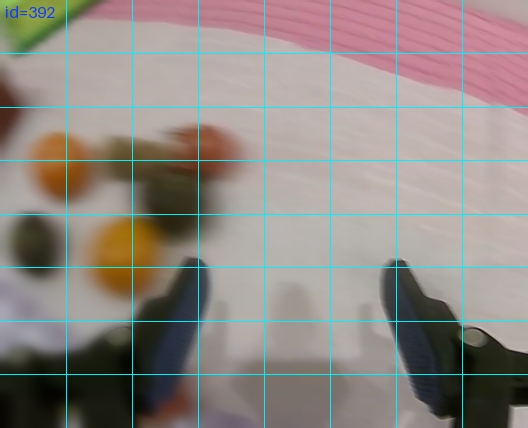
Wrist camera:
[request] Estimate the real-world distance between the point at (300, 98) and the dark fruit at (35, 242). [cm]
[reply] 19.0 centimeters
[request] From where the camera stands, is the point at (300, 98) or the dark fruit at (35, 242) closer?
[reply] The dark fruit at (35, 242)
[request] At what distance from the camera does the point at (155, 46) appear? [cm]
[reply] 27.2 centimeters
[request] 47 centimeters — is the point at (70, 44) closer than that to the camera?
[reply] Yes
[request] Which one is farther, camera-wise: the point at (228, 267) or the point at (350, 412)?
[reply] The point at (228, 267)
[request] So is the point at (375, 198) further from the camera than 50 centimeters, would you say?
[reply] No
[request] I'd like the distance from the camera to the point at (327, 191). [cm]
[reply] 19.9 centimeters
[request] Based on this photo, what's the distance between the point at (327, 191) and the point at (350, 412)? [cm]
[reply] 11.8 centimeters
